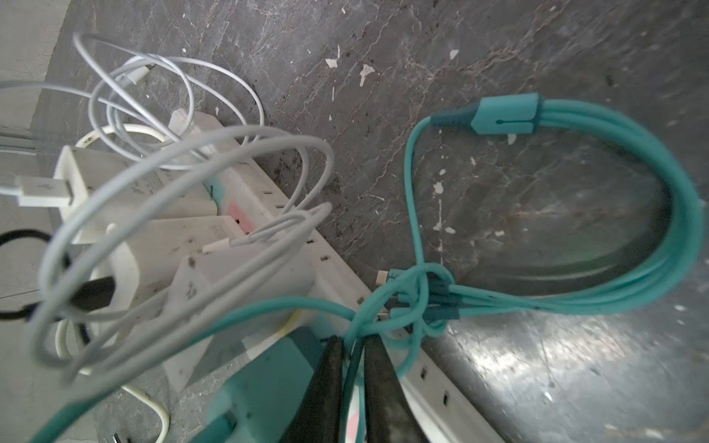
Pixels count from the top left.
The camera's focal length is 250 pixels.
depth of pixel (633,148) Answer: Roughly 3.5 inches
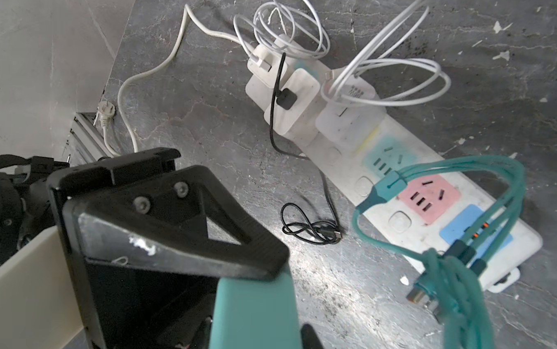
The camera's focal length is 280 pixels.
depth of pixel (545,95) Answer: Roughly 9.3 inches
